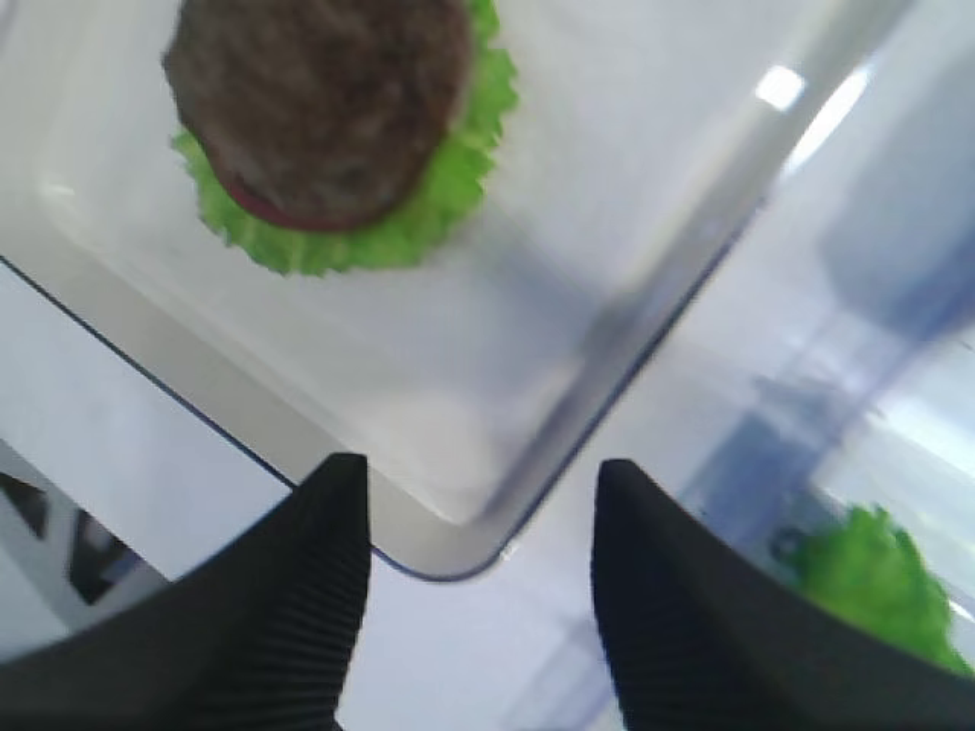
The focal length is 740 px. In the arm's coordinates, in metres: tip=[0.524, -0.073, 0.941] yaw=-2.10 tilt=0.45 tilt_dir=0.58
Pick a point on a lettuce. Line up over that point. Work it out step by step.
Lettuce: at (448, 194)
Going straight down, the gripper lands at: (639, 358)
Gap right in the picture ≈ -0.052 m
Gap up in the picture ≈ 0.049 m
Picture right, in the arm's axes = (cos(yaw), sin(yaw)) = (cos(-2.10), sin(-2.10)) = (-0.505, -0.863)
Picture up, in the arm's axes = (-sin(yaw), cos(yaw)) = (0.863, -0.505)
Move = gap right * picture right + gap up * picture up = -0.052 * (-0.505, -0.863) + 0.049 * (0.863, -0.505) = (0.069, 0.020) m
New position = tip + move = (0.524, -0.073) + (0.069, 0.020) = (0.593, -0.053) m
Length of the move = sqrt(0.069^2 + 0.020^2) = 0.072 m
Already lined up (within 0.02 m)? 0.072 >= 0.02, so no
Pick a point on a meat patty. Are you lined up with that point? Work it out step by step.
Meat patty: at (316, 102)
Going straight down, the gripper lands at: (639, 358)
Gap right in the picture ≈ -0.082 m
Gap up in the picture ≈ 0.073 m
Picture right, in the arm's axes = (cos(yaw), sin(yaw)) = (cos(-2.10), sin(-2.10)) = (-0.505, -0.863)
Picture up, in the arm's axes = (-sin(yaw), cos(yaw)) = (0.863, -0.505)
Move = gap right * picture right + gap up * picture up = -0.082 * (-0.505, -0.863) + 0.073 * (0.863, -0.505) = (0.104, 0.034) m
New position = tip + move = (0.524, -0.073) + (0.104, 0.034) = (0.628, -0.039) m
Length of the move = sqrt(0.104^2 + 0.034^2) = 0.109 m
Lined up (within 0.02 m)? 0.109 >= 0.02, so no
